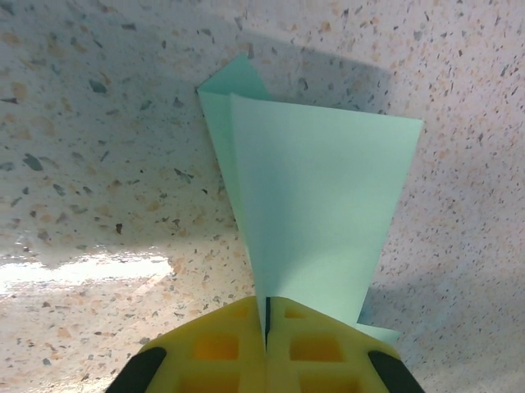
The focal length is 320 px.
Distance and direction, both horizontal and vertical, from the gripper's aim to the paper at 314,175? Move the gripper 0.7 inches right and 1.1 inches up.
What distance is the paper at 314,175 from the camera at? Looks like 4.5 inches.
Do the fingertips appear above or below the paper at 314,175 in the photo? In the photo, the fingertips are below the paper at 314,175.
